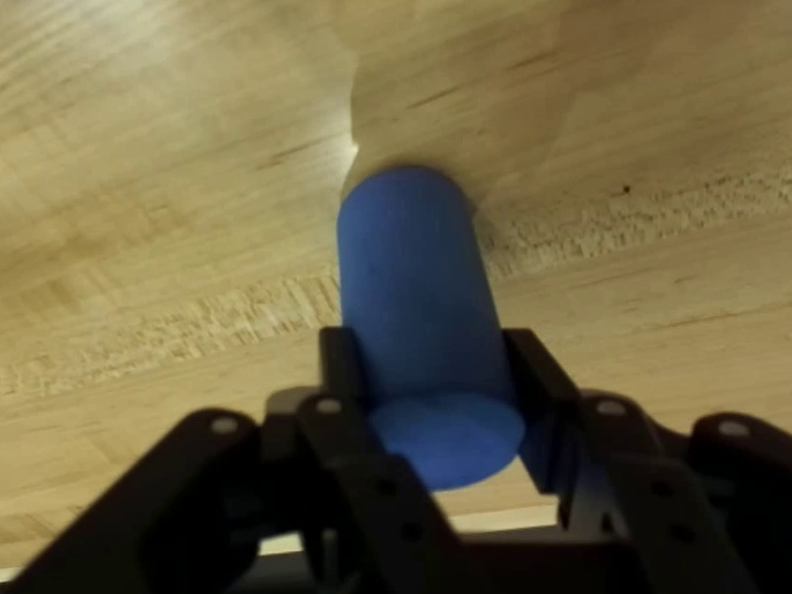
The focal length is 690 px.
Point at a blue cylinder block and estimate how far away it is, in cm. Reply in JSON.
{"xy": [421, 281], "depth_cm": 15.7}
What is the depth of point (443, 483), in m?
0.151
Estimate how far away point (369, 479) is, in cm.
9.7
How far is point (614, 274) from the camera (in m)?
0.201
